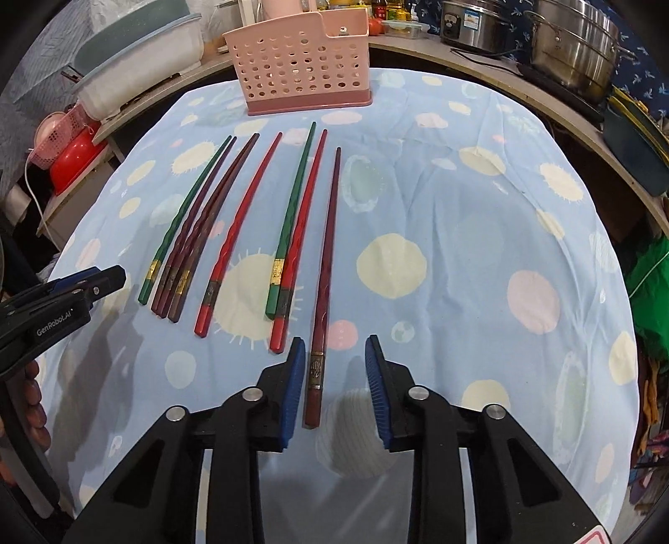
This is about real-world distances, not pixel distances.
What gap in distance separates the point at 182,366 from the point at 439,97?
1.448 feet

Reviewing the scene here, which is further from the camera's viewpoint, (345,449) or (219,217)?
(219,217)

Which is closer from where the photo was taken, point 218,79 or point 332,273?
point 332,273

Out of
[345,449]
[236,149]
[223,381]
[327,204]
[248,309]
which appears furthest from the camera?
[236,149]

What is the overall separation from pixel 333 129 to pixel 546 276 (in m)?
0.258

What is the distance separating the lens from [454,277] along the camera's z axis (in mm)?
156

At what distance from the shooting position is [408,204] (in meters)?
0.189

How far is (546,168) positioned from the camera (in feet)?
0.666

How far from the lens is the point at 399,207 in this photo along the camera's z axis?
189 millimetres

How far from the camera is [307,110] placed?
293mm

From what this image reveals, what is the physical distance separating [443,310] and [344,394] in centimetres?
7.6

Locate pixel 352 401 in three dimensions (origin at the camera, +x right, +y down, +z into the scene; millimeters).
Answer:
(8, 63, 126)

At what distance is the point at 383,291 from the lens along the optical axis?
158mm

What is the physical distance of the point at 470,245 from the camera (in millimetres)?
166

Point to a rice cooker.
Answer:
(477, 21)

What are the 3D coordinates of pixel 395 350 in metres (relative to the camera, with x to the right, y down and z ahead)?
(0.033, 0.038, 0.138)

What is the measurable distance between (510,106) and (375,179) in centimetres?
32.8

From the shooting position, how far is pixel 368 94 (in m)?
0.284
